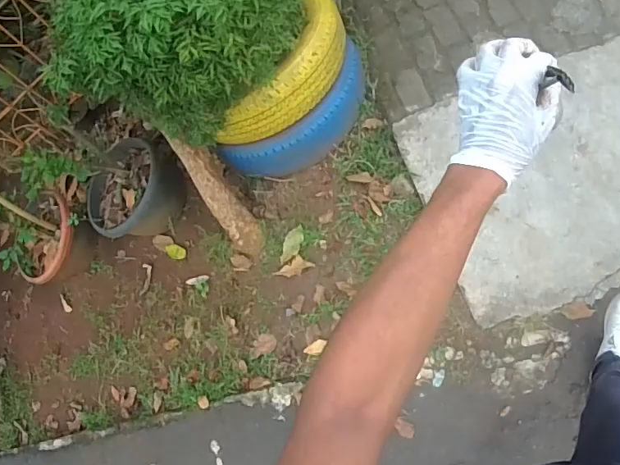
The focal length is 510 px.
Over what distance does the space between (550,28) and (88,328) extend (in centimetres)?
219.5

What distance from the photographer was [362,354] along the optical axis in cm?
37.4

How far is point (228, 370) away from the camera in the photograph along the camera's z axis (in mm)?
1707

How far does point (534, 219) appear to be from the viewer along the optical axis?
146.2cm

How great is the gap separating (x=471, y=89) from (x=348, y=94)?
1280 mm

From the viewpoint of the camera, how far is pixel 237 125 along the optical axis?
5.111 feet

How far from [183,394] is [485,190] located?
1.57 metres

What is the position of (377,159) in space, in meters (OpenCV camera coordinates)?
(0.226, -0.252, 1.730)

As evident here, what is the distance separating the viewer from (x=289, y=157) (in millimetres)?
1738

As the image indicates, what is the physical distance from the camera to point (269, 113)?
61.35 inches

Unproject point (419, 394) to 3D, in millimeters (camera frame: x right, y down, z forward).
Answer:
(315, 482, 1422)

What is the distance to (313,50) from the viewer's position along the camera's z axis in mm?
1501

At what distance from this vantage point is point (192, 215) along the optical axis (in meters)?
1.97

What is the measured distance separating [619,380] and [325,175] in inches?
49.13

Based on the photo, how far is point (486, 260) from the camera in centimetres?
146.7

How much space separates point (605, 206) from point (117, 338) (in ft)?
6.20

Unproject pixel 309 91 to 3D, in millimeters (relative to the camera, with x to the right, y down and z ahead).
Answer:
(-21, -441, 1556)
